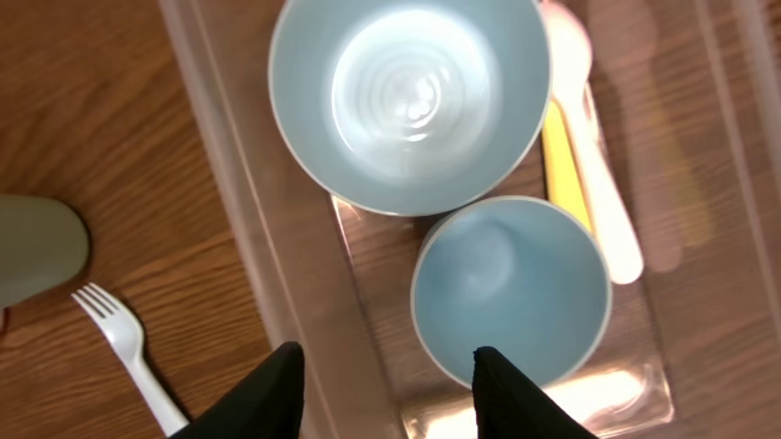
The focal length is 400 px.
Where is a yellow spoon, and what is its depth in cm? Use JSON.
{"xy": [565, 190], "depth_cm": 21.9}
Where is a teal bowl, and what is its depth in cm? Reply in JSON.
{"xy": [410, 79], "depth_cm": 21.5}
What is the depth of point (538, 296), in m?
0.195
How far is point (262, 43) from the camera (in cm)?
23.5
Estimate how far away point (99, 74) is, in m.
0.247
